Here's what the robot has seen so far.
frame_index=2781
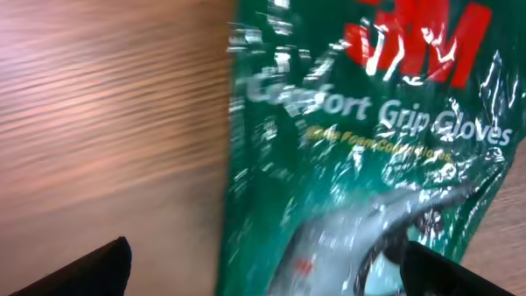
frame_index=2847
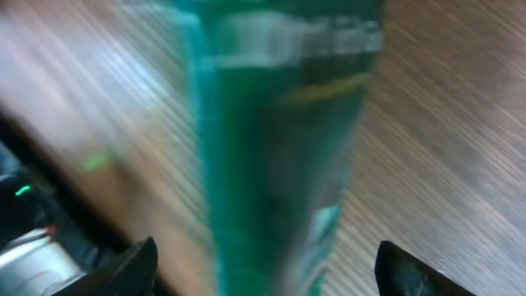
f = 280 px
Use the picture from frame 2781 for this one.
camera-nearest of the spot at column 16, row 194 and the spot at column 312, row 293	the spot at column 16, row 194
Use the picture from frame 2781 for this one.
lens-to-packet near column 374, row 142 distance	13 centimeters
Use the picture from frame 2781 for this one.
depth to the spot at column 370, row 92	12 centimeters
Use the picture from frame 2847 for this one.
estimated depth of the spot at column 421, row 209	15 centimeters
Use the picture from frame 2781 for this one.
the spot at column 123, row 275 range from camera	9 centimeters
